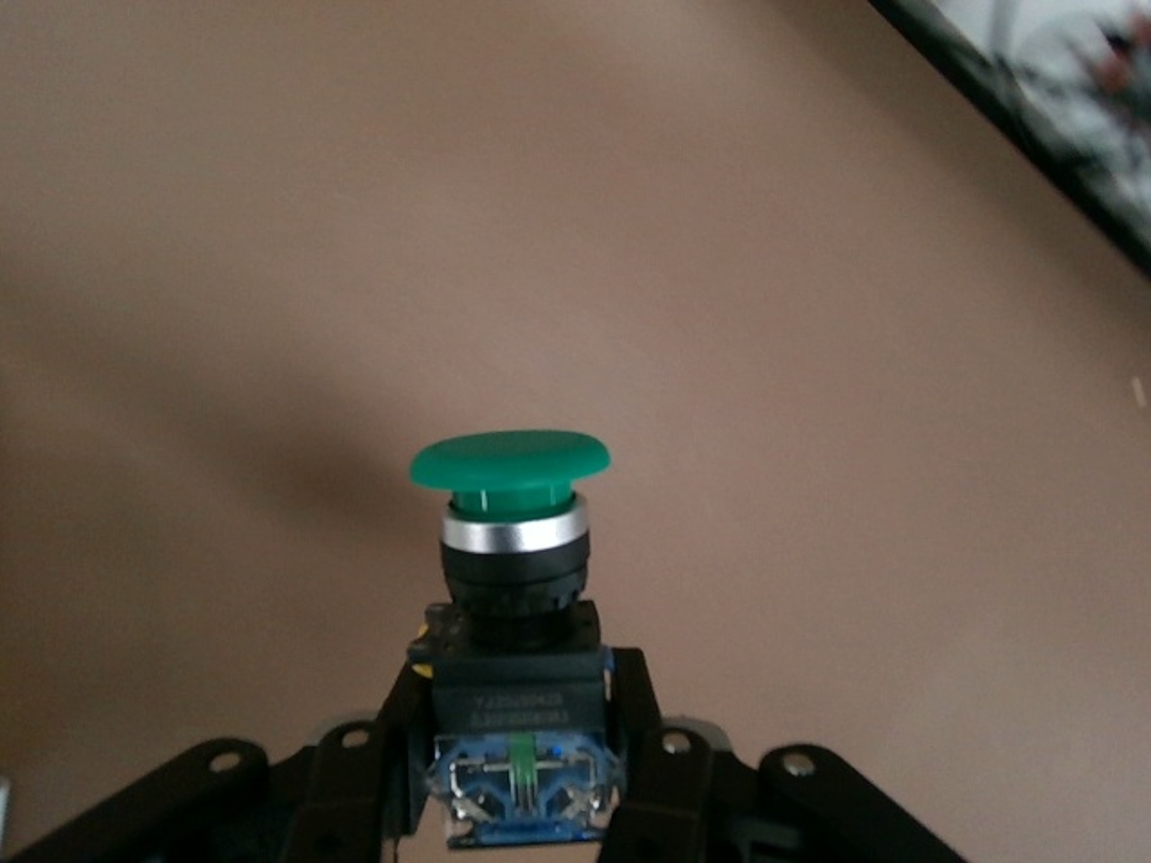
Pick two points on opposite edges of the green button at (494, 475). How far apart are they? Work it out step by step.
True span: about 3.5 cm
Edges: (410, 475), (590, 475)
Span in the image = 590 - 410 = 180 px
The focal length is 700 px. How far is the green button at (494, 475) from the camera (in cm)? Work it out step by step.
Distance from the camera = focal length * true span / span in the image = 700 * 3.5 / 180 = 13.6 cm
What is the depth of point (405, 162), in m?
0.354
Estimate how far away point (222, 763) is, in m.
0.109
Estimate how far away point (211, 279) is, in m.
0.343
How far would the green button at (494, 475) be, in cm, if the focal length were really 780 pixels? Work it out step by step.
Distance from the camera = focal length * true span / span in the image = 780 * 3.5 / 180 = 15.2 cm
